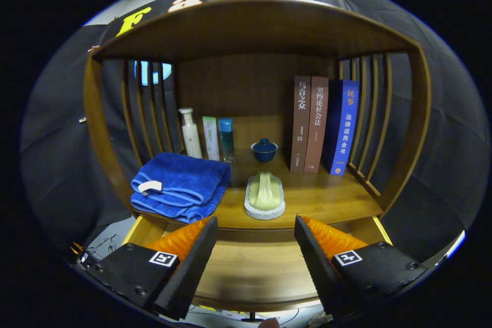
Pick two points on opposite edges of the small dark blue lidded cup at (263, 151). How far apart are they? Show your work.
Actual size ≈ 7.2 cm
Edges: (254, 157), (275, 144)
Size in the image = sqrt((275 - 254)^2 + (157 - 144)^2) = 25 px
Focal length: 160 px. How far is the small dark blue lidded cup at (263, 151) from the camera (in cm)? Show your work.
Depth = focal length * actual size / size in the image = 160 * 7.2 / 25 = 46.1 cm
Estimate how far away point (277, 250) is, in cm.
30.3
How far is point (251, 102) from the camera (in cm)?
48.3
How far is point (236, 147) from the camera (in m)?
0.559
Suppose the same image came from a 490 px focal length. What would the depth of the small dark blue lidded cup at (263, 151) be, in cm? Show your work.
Depth = focal length * actual size / size in the image = 490 * 7.2 / 25 = 141.1 cm
